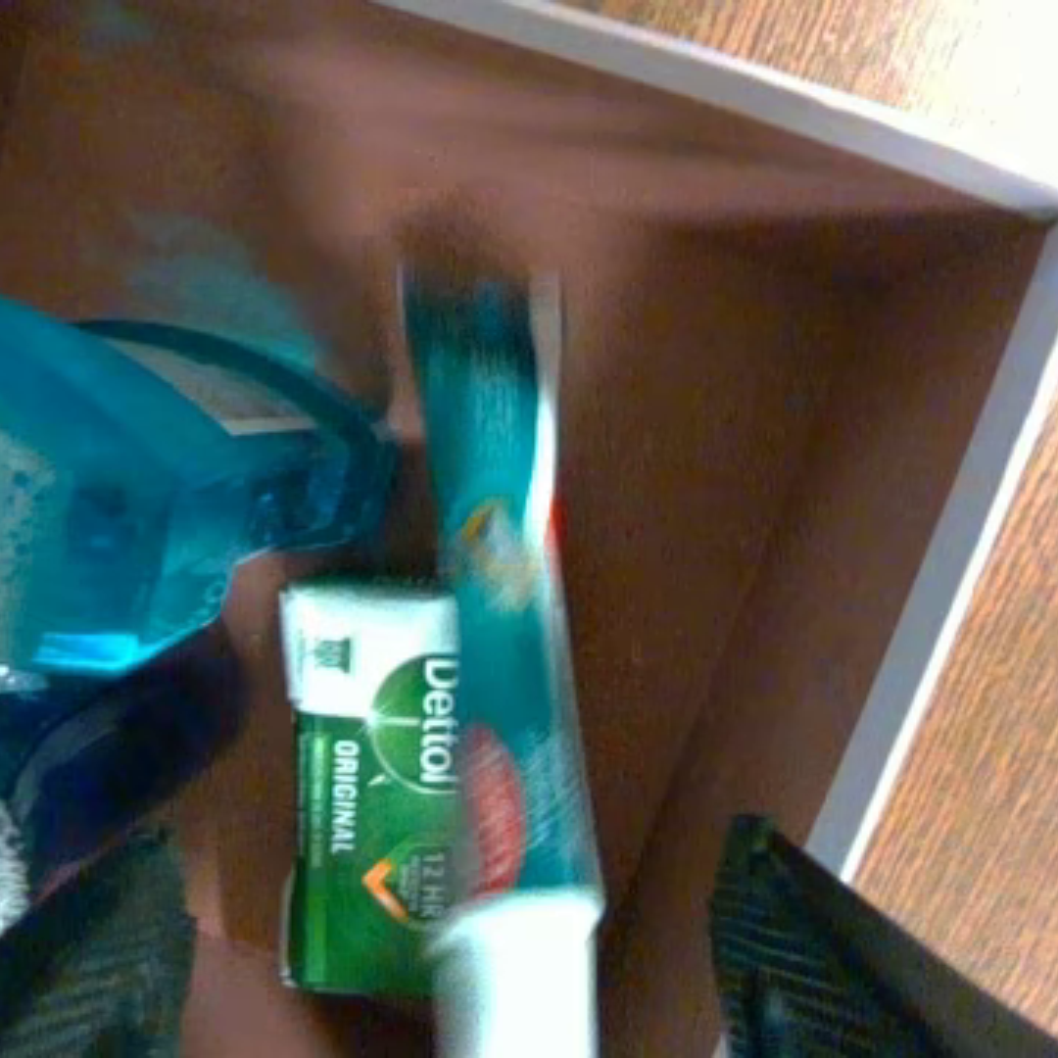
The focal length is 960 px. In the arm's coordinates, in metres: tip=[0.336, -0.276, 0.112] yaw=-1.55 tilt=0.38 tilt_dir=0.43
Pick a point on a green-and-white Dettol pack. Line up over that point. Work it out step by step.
Green-and-white Dettol pack: pixel (368, 630)
Spot straight below the gripper: (536, 625)
Gap right in the image ≈ -0.030 m
Gap up in the image ≈ 0.004 m
Image right, in the arm's axes = (cos(yaw), sin(yaw)) = (cos(-1.55), sin(-1.55)) = (0.021, -1.000)
Image up, in the arm's axes = (-sin(yaw), cos(yaw)) = (1.000, 0.021)
Move = gap right × image right + gap up × image up = -0.030 × (0.021, -1.000) + 0.004 × (1.000, 0.021) = (0.003, 0.030) m
New position = tip + move = (0.336, -0.276) + (0.003, 0.030) = (0.339, -0.246) m
Length of the move = √(0.003² + 0.030²) = 0.030 m
Lined up before the move (within 0.02 m)? 0.030 ≥ 0.02, so no
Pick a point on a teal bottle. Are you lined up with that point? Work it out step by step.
Teal bottle: pixel (60, 465)
Spot straight below the gripper: (536, 625)
Gap right in the image ≈ -0.032 m
Gap up in the image ≈ 0.040 m
Image right, in the arm's axes = (cos(yaw), sin(yaw)) = (cos(-1.55), sin(-1.55)) = (0.021, -1.000)
Image up, in the arm's axes = (-sin(yaw), cos(yaw)) = (1.000, 0.021)
Move = gap right × image right + gap up × image up = -0.032 × (0.021, -1.000) + 0.040 × (1.000, 0.021) = (0.039, 0.033) m
New position = tip + move = (0.336, -0.276) + (0.039, 0.033) = (0.375, -0.243) m
Length of the move = √(0.039² + 0.033²) = 0.051 m
Lined up (within 0.02 m)? 0.051 ≥ 0.02, so no
